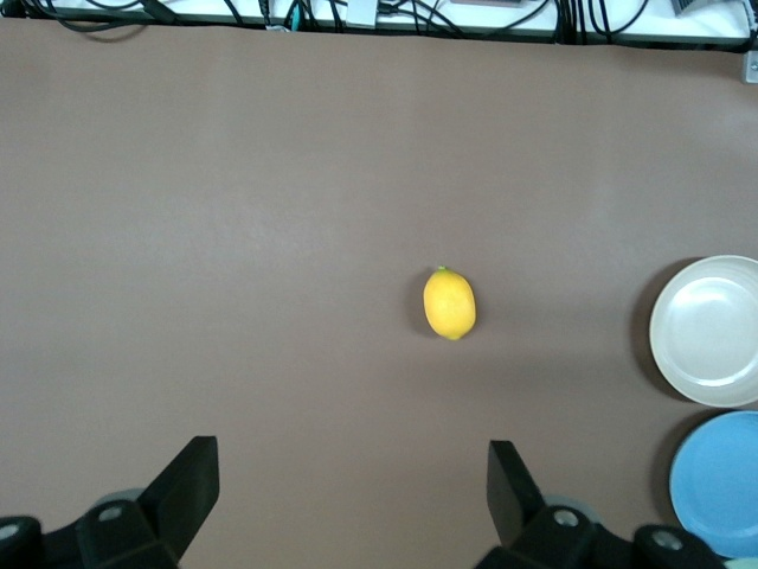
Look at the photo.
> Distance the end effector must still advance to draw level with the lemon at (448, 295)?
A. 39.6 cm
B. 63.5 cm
A
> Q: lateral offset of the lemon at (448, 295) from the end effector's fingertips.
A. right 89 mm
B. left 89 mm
A
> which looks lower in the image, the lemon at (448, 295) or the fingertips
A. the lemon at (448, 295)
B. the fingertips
B
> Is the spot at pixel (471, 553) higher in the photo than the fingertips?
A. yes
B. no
B
